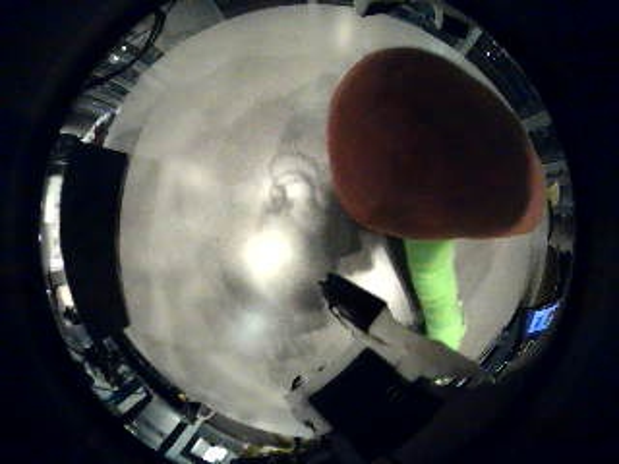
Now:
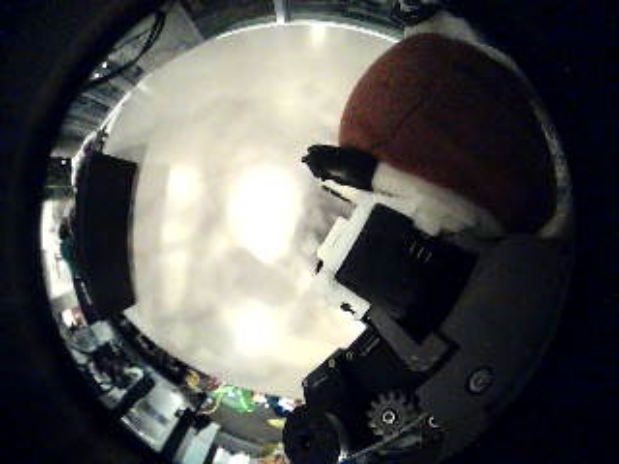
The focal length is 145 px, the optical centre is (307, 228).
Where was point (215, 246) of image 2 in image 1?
[235, 322]
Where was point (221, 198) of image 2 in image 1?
[247, 244]
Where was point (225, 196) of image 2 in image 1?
[256, 242]
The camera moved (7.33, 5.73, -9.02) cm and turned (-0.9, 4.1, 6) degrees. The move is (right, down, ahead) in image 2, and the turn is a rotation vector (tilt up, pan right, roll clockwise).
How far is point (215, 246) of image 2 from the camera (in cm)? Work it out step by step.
Same point in image 1: (235, 322)
Lens distortion: too large to triangulate
Depth by eye ≈ 18.7 cm
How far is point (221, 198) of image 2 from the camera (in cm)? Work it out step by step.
Same point in image 1: (247, 244)
Lens distortion: too large to triangulate
Depth by eye ≈ 18.4 cm
